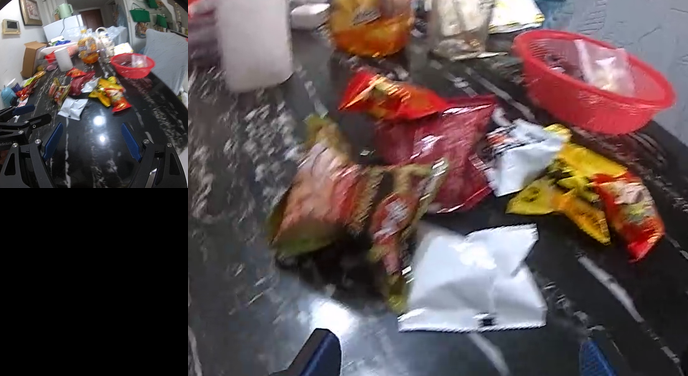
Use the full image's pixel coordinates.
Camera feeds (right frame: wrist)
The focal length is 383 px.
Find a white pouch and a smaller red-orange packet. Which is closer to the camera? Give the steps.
White pouch: at (471, 279), depth ≈ 19.7 cm
Smaller red-orange packet: at (389, 99), depth ≈ 24.7 cm
Compare the depths: 19.7 < 24.7
Closer to the camera: white pouch
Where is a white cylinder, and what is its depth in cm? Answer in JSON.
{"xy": [252, 24], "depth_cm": 28.8}
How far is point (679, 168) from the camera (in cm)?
34.7
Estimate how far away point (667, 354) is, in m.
0.202
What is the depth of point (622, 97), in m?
0.298
